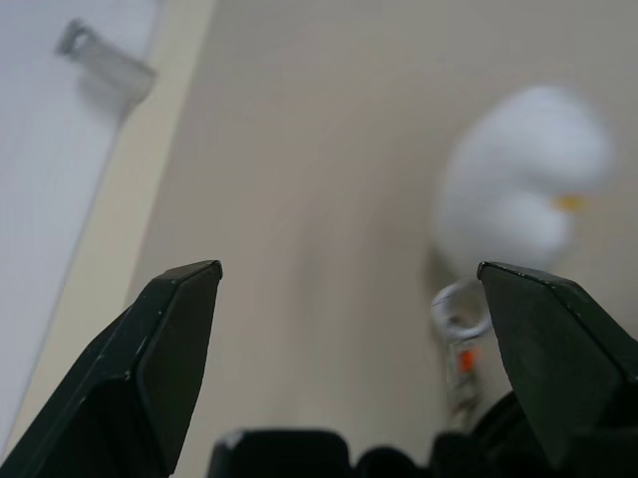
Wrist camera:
Question: In terms of distance from the camera, does pixel <78, 98> exceed pixel <522, 354>?
Answer: Yes

Question: Pixel <111, 139> from pixel <549, 298>, distance?
Answer: 66.8 cm

Question: Which sits in front relative to the camera, pixel <461, 374> or pixel <549, 298>?
Answer: Pixel <549, 298>

Question: From the camera, how far is pixel <156, 334>?
Answer: 6.4 cm

Question: Find the distance between pixel <501, 338> and the camera.
Answer: 9.2 cm

